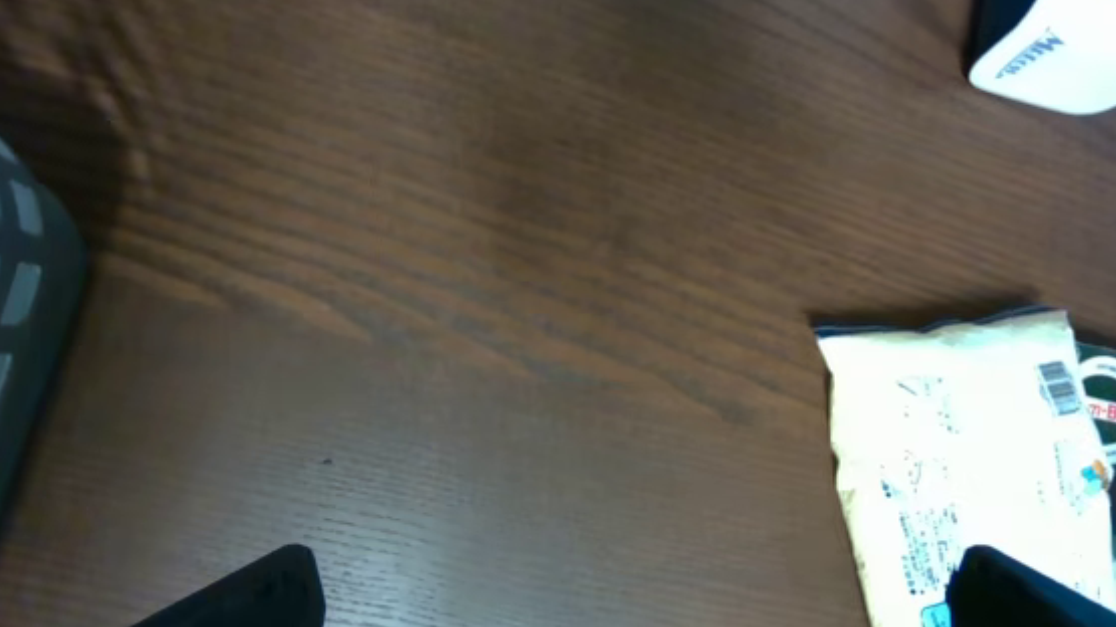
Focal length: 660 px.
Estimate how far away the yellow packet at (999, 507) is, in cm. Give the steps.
True size ≈ 11.5 cm
Opposite edges: (846, 527), (1108, 493)
Size in the image = √((1108 - 846)² + (527 - 493)²) = 264 px
Depth = focal length × true size / size in the image = 660 × 11.5 / 264 = 28.8 cm
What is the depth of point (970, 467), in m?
0.296
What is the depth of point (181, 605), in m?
0.073
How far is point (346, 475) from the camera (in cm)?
28.2
